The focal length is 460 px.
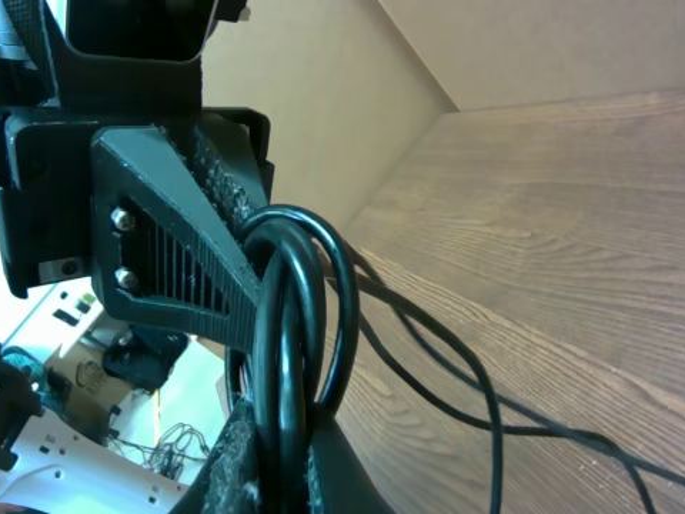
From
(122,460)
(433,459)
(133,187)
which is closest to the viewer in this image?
(133,187)

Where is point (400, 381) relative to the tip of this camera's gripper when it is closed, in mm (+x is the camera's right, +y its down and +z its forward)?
(85, 133, 537)

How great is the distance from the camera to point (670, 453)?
388mm

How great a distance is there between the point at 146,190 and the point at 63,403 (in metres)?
3.868

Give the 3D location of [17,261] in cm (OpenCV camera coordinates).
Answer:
(-10.8, 0.2, 14.4)

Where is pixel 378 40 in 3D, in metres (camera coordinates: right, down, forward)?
(0.078, -0.474, 1.019)

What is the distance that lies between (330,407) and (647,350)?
0.459 m

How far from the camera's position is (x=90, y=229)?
0.151 meters

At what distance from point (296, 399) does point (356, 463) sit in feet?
0.054

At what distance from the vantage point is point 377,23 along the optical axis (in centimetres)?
101.1

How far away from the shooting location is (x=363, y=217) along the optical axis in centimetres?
103.7

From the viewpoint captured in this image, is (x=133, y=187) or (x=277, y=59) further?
(x=277, y=59)

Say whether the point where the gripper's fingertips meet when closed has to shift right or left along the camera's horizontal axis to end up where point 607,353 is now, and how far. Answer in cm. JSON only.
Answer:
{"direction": "right", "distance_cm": 26.4}

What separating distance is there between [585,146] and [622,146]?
56 mm

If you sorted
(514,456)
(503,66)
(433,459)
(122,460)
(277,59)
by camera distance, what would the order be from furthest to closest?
(277,59)
(503,66)
(433,459)
(514,456)
(122,460)

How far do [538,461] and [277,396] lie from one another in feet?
1.463

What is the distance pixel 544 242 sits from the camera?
62.2 centimetres

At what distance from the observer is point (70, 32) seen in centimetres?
13.1

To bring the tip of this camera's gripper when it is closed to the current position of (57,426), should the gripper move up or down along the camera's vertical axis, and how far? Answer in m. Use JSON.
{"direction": "down", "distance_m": 0.113}

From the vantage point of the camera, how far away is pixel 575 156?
2.265 feet

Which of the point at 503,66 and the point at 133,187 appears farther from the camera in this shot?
the point at 503,66

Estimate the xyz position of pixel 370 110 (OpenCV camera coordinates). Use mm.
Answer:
(60, -327, 1042)

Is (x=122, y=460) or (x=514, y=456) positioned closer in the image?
(x=122, y=460)

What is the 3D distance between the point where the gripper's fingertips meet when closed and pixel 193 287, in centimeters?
5.9

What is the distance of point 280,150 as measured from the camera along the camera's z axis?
97.7cm

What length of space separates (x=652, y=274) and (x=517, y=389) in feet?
0.581

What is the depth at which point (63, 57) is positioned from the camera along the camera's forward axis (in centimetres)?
13.7
